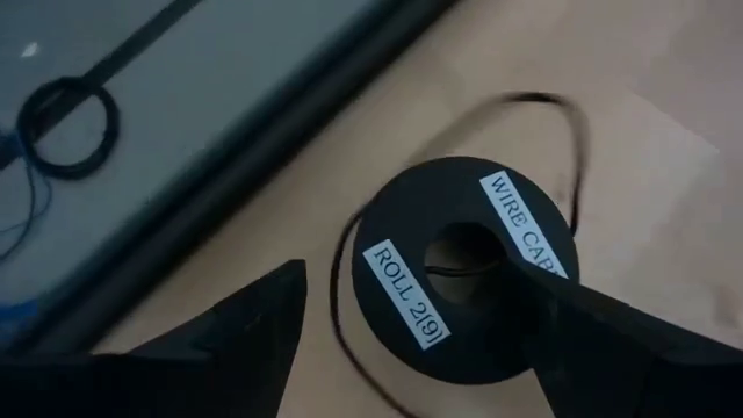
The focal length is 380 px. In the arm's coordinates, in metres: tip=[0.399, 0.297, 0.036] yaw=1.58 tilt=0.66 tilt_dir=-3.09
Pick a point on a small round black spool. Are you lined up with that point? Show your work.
Small round black spool: at (432, 199)
Going straight down, the gripper lands at: (408, 277)
Offset right in the image ≈ 0.006 m
Offset up in the image ≈ 0.022 m
Image right, in the arm's axes = (cos(yaw), sin(yaw)) = (cos(1.58), sin(1.58)) = (-0.009, 1.000)
Image up, in the arm's axes = (-sin(yaw), cos(yaw)) = (-1.000, -0.009)
Move = offset right × image right + offset up × image up = 0.006 × (-0.009, 1.000) + 0.022 × (-1.000, -0.009) = (-0.022, 0.006) m
Goal = tip + move = (0.399, 0.297) + (-0.022, 0.006) = (0.377, 0.303) m
Length of the move = √((-0.022)² + 0.006²) = 0.023 m
Lined up (within 0.02 m)? 0.023 ≥ 0.02, so no
